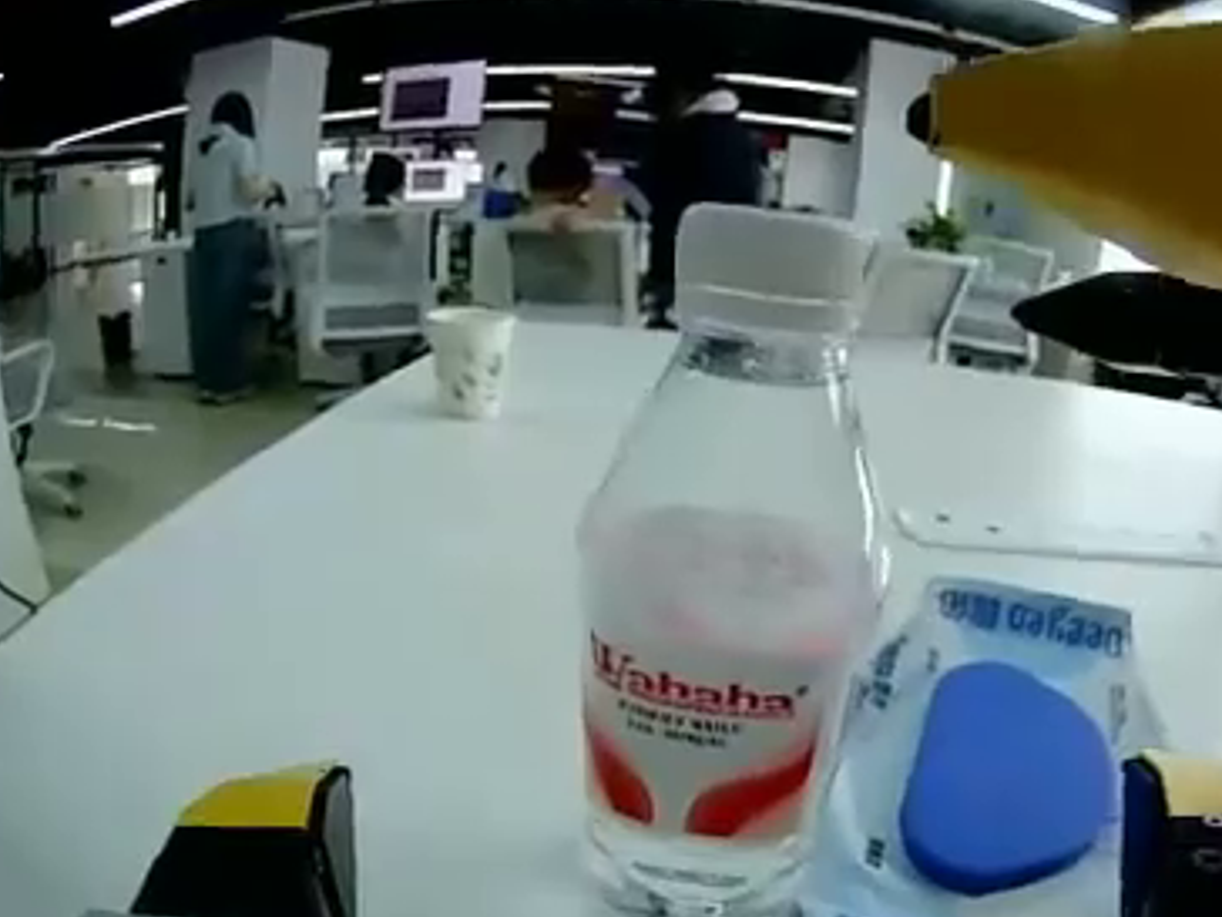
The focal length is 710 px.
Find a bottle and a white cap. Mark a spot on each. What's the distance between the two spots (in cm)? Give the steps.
Bottle: pixel (733, 552), depth ≈ 10.9 cm
White cap: pixel (757, 267), depth ≈ 10.2 cm
Difference in the image plane ≈ 4.3 cm
Depth difference = 10.9 − 10.2 = 0.7 cm
Total distance = √(difference in the image plane² + depth difference²) = √(4.3² + 0.7²) = 4.4 cm
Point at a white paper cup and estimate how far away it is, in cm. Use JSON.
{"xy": [471, 340], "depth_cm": 52.5}
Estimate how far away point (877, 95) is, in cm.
498.5
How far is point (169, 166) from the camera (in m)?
3.589
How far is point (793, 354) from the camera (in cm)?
10.7
